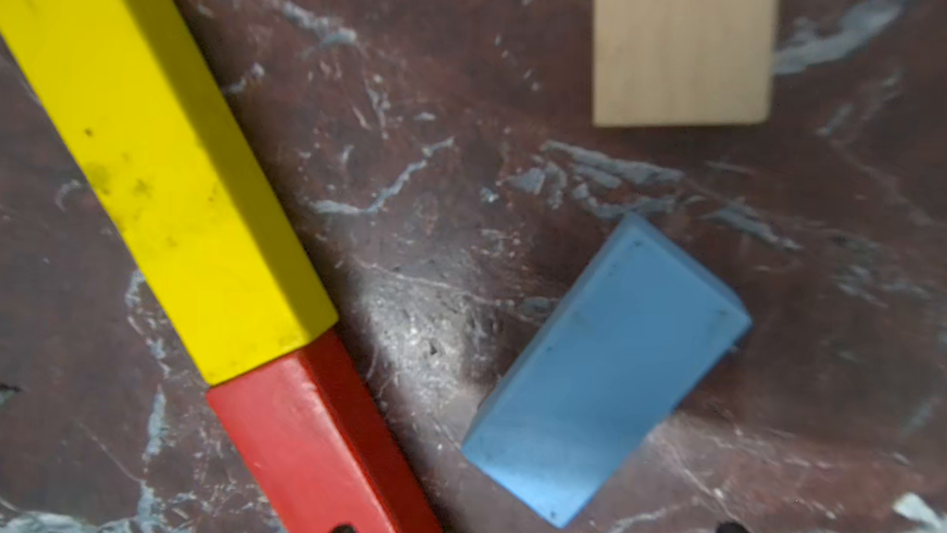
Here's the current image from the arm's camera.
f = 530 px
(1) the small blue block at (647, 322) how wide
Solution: 3.0 cm
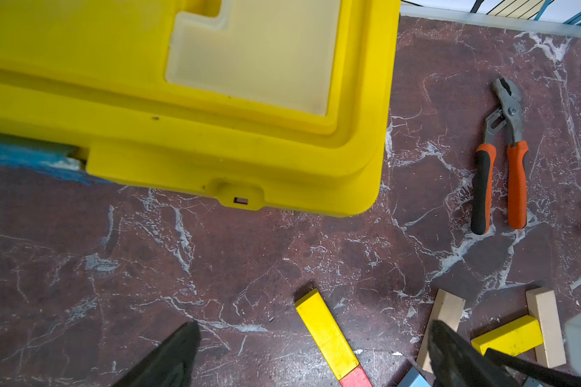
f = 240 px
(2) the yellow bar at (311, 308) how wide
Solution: 2.9 cm
